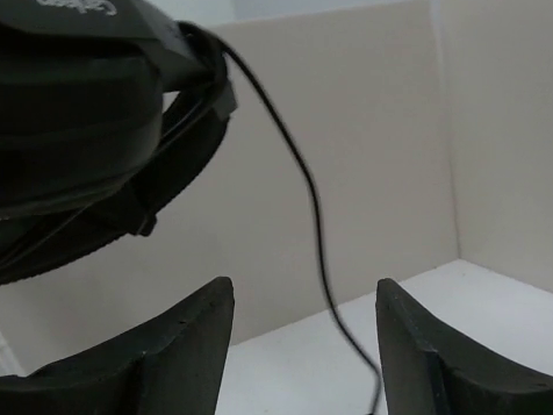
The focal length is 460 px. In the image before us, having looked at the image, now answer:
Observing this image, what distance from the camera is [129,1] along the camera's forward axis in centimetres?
14.4

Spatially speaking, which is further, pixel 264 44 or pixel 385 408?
pixel 264 44

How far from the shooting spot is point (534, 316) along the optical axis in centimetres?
69.5

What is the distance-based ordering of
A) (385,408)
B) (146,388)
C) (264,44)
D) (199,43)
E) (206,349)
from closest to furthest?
1. (146,388)
2. (206,349)
3. (199,43)
4. (385,408)
5. (264,44)

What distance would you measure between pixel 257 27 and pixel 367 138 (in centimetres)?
28.0

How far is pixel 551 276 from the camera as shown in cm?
74.6

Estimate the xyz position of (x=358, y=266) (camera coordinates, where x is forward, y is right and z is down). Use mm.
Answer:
(899, 164, 119)

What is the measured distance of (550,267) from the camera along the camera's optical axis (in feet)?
2.442

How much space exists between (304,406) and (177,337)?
0.592 m

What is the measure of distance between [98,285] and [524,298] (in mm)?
718

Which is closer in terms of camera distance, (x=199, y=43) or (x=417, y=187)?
(x=199, y=43)

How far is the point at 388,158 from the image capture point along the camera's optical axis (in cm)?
88.4

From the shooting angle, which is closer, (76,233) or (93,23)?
(93,23)

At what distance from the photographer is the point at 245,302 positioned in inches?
32.60

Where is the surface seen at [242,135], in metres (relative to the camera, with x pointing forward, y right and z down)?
(0.782, -0.056, -0.120)

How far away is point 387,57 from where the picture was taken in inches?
33.40

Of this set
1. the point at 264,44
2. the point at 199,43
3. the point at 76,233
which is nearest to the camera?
the point at 199,43

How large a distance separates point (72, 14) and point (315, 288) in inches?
30.98

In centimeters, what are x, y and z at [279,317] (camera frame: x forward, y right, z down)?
(85.6, 0.6, 20.8)

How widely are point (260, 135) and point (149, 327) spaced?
0.707 meters

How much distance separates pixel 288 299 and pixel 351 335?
15.6 cm

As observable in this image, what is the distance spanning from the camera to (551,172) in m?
0.694

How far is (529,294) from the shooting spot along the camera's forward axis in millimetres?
766
